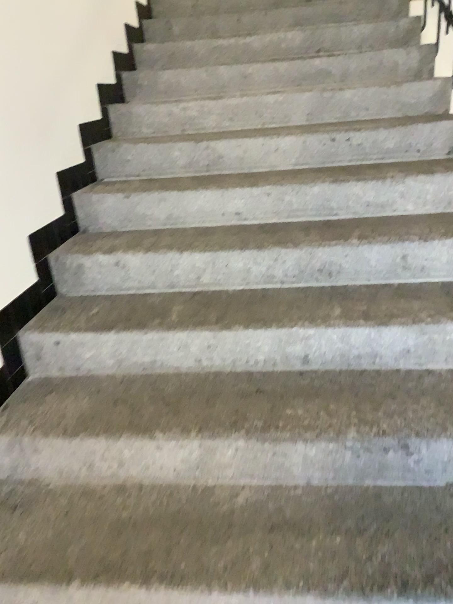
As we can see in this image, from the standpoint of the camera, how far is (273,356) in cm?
149

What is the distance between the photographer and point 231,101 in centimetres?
244

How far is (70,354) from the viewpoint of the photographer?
1556 mm

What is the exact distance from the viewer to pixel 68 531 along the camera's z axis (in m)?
1.18

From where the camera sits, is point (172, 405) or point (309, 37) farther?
point (309, 37)

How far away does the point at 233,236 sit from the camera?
70.5 inches

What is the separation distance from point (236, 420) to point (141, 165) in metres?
1.35

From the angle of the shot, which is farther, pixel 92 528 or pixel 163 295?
pixel 163 295

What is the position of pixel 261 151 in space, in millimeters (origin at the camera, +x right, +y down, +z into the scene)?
(157, -623, 2164)

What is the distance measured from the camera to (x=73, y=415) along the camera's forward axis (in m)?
1.35

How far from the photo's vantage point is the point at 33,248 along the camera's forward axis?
1.65 meters

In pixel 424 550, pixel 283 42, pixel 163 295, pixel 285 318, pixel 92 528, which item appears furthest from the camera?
pixel 283 42

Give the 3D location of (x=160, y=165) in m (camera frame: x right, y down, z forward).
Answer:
(-0.28, -0.57, 2.20)

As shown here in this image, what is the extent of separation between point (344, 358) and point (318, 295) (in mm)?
232

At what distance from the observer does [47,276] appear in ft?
5.72

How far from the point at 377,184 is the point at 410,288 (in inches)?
20.2

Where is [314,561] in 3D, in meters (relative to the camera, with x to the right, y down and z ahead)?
(0.19, 0.57, 1.07)

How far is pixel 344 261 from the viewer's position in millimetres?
1665

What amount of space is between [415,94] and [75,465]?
2.11 metres

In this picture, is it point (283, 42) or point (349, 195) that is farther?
point (283, 42)

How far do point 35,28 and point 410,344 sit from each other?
1.60m

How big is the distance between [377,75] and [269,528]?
2196mm

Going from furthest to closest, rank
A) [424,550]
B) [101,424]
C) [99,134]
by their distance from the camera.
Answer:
[99,134]
[101,424]
[424,550]
